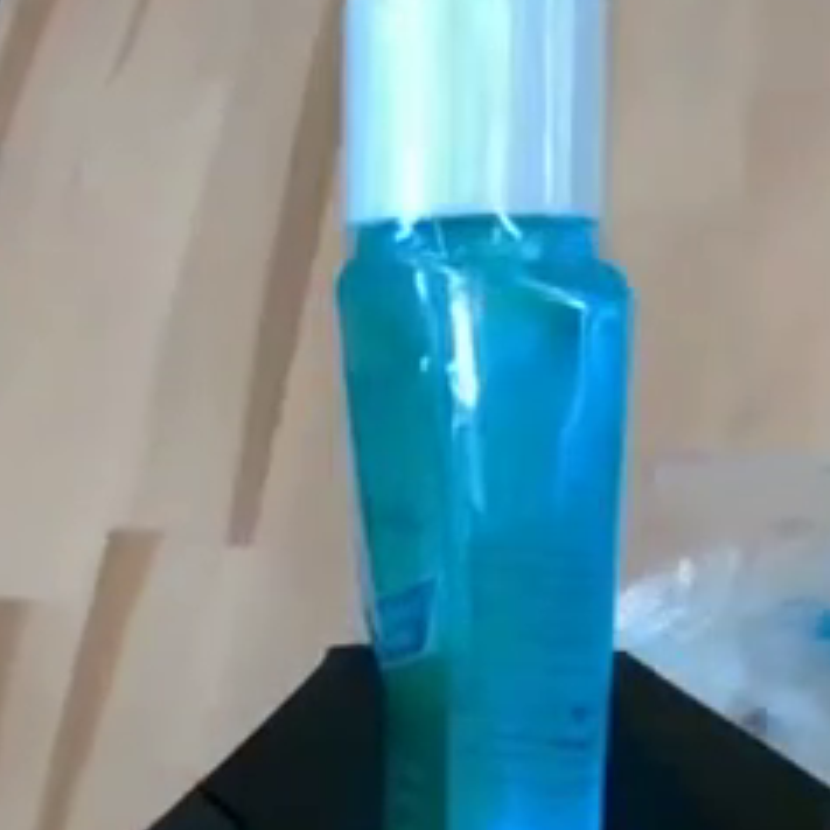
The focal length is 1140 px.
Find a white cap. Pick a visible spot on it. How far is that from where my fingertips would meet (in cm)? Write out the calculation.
Where the fingertips would meet: pixel (486, 695), depth ~ 10.9 cm
White cap: pixel (471, 26), depth ~ 9.1 cm
Forward = object depth - fingertip depth = 9.1 - 10.9 = -1.8 cm
Right of the fingertips ~ -0.3 cm
Down from the fingertips ~ -5.6 cm
Distance = sqrt(forward**2 + right**2 + down**2) = sqrt((-1.8)**2 + (-0.3)**2 + (-5.6)**2) = 5.9 cm
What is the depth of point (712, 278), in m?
0.353
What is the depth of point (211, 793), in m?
0.074
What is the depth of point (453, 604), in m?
0.089
